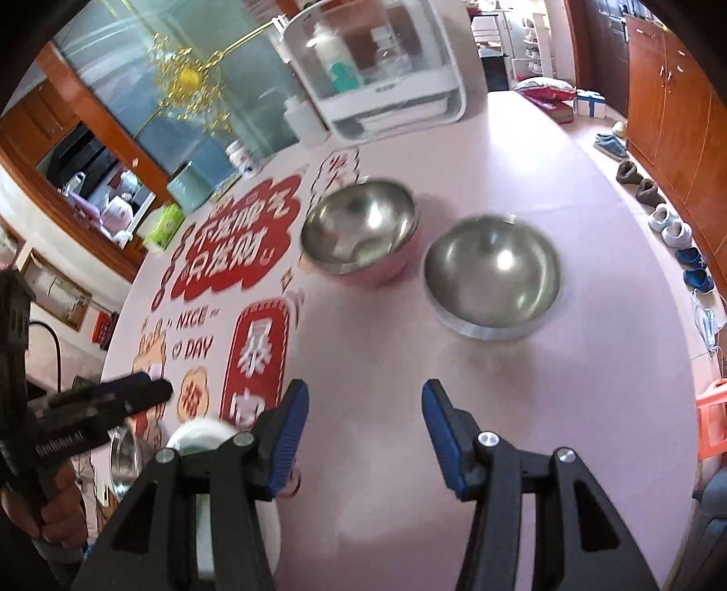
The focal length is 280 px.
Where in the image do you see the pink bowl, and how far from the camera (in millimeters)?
[359, 227], 282 millimeters

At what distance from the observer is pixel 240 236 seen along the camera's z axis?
1.501 ft

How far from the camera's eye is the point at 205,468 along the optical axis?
66mm

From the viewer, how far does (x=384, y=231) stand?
26.9cm

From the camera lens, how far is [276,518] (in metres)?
0.19

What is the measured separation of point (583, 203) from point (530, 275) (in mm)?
173

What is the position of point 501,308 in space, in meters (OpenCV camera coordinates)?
(0.105, -0.004, 0.196)

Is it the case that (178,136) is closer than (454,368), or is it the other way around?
(454,368)

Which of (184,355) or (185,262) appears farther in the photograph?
(185,262)

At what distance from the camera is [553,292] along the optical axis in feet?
0.53

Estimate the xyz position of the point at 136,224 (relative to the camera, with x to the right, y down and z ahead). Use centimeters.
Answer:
(-137.5, -53.7, 119.3)

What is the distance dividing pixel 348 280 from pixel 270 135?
0.61m

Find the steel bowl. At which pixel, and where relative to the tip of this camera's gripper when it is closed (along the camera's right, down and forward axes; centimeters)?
(493,277), offset (10.4, -6.6, 7.9)

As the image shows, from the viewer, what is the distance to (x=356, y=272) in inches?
9.07

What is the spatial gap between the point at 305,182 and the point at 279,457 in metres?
0.48

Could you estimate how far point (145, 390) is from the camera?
13.0 centimetres

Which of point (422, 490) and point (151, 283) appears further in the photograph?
point (151, 283)

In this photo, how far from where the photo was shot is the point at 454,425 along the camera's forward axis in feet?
0.28

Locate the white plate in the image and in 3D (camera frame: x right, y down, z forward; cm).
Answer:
(200, 432), at (-19.5, 14.2, 26.7)

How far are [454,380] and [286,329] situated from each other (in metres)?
0.19
